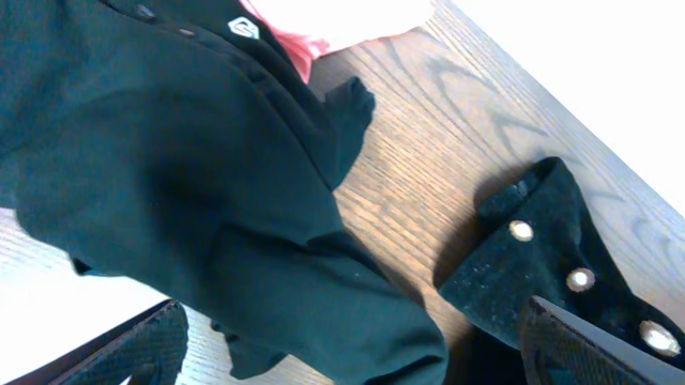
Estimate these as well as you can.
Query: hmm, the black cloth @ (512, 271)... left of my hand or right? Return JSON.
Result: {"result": "right"}
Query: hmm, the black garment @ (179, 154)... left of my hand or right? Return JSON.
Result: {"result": "left"}
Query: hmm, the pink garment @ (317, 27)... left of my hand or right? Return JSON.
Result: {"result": "left"}
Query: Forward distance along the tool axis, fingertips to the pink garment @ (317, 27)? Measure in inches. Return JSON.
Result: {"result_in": 11.6}
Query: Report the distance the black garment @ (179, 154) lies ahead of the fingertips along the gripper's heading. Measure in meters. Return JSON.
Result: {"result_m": 0.119}
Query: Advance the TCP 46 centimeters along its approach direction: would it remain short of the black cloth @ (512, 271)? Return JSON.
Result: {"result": false}
